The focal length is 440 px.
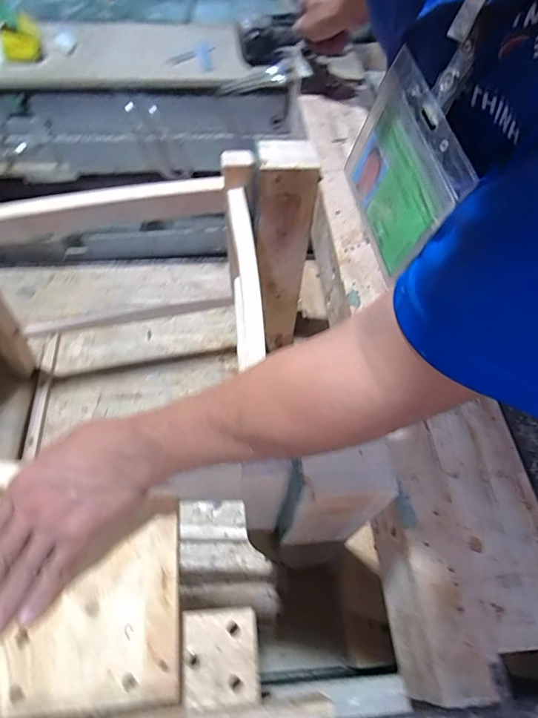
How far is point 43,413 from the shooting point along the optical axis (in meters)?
0.861

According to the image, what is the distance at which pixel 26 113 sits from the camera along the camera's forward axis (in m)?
0.806

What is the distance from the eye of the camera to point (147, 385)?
0.919 m

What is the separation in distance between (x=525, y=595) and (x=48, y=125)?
0.980 metres

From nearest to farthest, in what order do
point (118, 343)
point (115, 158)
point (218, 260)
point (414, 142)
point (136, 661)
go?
1. point (414, 142)
2. point (136, 661)
3. point (115, 158)
4. point (118, 343)
5. point (218, 260)

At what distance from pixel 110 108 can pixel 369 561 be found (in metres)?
0.900

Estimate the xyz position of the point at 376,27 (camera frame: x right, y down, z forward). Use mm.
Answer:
(69, -215, 287)

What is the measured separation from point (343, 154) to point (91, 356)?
0.652 metres

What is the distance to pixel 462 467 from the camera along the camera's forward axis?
1.277 feet

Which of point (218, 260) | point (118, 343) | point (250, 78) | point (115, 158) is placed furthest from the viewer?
point (218, 260)

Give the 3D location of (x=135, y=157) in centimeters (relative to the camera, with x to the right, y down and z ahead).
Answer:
(-26.5, -39.9, 87.9)

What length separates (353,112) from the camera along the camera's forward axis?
0.698 meters

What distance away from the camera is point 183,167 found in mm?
891

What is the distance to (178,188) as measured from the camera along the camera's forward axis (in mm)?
610

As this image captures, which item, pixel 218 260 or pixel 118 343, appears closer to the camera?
pixel 118 343

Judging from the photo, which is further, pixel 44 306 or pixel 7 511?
pixel 44 306

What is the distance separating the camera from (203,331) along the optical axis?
0.999 meters

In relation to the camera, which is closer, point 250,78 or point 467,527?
point 467,527

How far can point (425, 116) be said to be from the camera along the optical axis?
0.224 metres

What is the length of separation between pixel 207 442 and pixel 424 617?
0.206 metres

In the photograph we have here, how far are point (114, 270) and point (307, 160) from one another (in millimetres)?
667

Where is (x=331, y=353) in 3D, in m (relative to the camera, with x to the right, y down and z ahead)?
(0.038, -0.003, 0.270)

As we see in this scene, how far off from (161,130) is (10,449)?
0.663 metres
